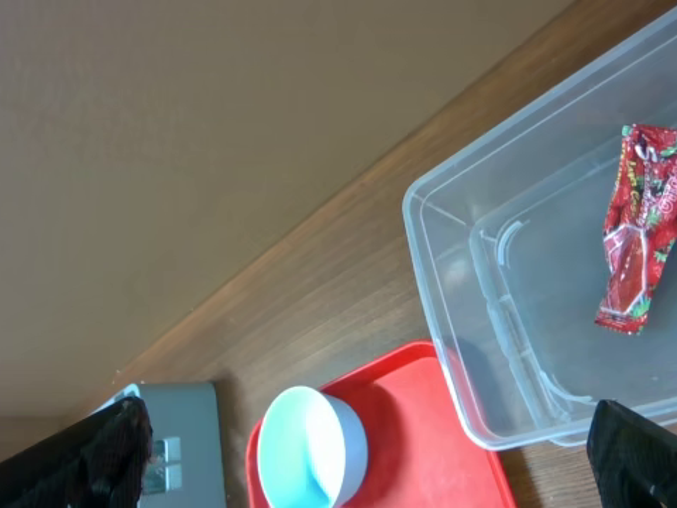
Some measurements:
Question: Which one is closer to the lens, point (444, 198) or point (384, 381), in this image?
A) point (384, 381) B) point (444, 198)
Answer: B

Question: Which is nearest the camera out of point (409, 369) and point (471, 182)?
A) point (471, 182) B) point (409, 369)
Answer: A

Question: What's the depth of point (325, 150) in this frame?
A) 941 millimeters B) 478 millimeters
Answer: B

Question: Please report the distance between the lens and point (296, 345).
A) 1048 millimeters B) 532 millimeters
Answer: B

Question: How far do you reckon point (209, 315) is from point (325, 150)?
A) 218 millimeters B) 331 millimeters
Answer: B

